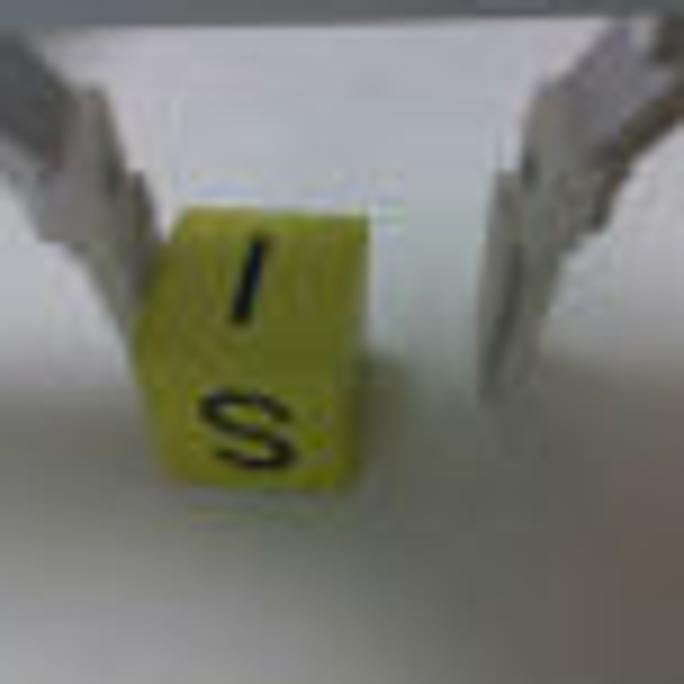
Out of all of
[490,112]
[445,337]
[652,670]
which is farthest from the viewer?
[490,112]

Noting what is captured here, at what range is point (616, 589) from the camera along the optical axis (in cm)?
15.3

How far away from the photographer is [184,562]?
0.520ft

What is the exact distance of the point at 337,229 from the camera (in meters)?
0.157

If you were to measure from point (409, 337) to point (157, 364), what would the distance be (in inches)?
2.46

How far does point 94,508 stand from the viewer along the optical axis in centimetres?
16.6

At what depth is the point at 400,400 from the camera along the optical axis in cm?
17.9

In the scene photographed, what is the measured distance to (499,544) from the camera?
15.8 centimetres

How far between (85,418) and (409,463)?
61 millimetres

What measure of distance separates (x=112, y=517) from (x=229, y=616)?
0.093 ft

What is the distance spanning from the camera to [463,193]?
21.7 cm

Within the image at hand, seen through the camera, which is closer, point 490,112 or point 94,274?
point 94,274

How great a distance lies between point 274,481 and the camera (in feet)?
0.536

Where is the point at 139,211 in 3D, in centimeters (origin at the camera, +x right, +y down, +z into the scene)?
(-3.4, -2.2, 15.8)

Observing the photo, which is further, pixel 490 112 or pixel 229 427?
pixel 490 112

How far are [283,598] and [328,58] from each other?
0.155 metres

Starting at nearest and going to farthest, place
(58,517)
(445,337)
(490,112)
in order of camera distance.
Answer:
(58,517), (445,337), (490,112)

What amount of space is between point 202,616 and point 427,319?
0.243 ft

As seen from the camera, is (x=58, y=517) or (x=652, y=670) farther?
(x=58, y=517)

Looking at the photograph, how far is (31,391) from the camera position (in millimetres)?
183

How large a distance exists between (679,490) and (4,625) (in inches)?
4.48

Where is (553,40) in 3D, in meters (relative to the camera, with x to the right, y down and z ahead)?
(0.057, -0.082, 0.256)

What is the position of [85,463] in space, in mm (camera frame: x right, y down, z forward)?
(-46, 22, 172)
